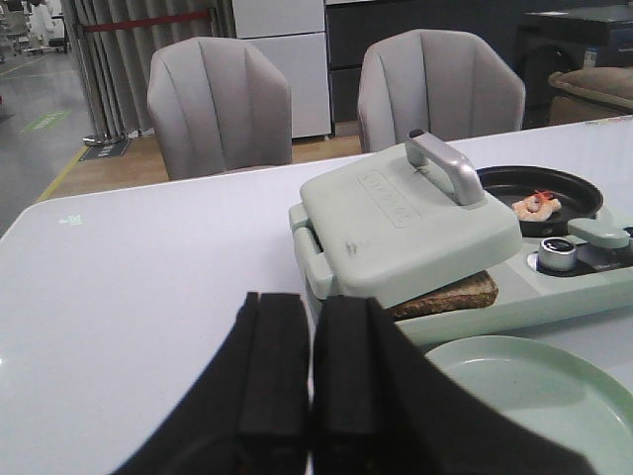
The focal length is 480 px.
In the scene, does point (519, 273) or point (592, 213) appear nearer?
point (519, 273)

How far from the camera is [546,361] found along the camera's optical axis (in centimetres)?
42.4

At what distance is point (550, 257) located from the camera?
18.08 inches

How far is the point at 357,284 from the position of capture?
40.3 centimetres

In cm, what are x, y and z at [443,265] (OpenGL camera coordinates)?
(10.5, -4.1, -40.3)

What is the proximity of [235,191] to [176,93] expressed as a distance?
932 mm

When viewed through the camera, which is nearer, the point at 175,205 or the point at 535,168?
the point at 535,168

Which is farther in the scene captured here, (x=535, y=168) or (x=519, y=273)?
(x=535, y=168)

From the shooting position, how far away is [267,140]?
177.9 cm

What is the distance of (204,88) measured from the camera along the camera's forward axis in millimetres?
1710

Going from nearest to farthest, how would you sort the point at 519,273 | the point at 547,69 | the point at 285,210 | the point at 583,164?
the point at 519,273
the point at 285,210
the point at 583,164
the point at 547,69

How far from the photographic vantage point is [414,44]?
1.440 metres

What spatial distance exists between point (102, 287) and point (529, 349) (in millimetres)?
492

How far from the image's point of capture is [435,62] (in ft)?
4.720

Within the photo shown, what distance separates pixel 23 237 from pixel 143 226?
0.184 m

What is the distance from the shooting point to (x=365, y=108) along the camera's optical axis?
1.344 metres

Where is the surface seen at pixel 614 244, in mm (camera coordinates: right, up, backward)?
(264, -26, -434)

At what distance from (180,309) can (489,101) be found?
114.9cm

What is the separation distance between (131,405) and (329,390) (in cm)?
41.3

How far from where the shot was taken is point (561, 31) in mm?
2094

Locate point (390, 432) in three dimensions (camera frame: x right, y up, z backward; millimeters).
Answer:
(11, -33, -75)

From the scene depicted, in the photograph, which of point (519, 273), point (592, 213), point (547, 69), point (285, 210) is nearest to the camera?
point (519, 273)
